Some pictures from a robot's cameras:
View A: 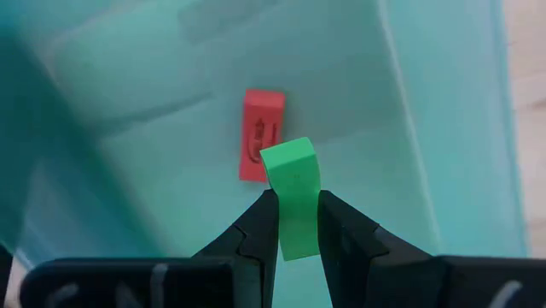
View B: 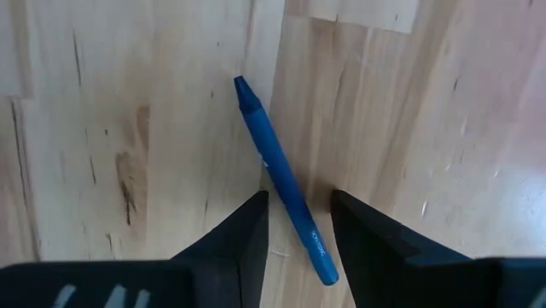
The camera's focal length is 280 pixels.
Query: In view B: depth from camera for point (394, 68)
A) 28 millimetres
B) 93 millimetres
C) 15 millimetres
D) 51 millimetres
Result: B) 93 millimetres
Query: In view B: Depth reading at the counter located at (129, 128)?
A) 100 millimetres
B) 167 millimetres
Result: A) 100 millimetres
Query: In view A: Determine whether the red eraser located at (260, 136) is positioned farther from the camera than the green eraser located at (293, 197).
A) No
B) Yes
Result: B) Yes
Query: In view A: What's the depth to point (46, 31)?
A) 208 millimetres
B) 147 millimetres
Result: B) 147 millimetres
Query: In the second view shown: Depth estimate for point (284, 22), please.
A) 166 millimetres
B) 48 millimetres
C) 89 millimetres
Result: C) 89 millimetres
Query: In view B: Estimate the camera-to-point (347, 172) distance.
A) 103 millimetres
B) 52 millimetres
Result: A) 103 millimetres
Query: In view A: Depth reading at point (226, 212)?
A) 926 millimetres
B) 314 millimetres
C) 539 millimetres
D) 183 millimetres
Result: D) 183 millimetres
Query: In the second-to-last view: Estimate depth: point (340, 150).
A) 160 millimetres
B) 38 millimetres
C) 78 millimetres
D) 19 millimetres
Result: A) 160 millimetres
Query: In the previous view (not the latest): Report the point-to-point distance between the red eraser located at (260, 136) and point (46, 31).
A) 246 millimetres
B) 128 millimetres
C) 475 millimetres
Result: B) 128 millimetres
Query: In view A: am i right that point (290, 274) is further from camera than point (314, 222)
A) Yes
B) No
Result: A) Yes
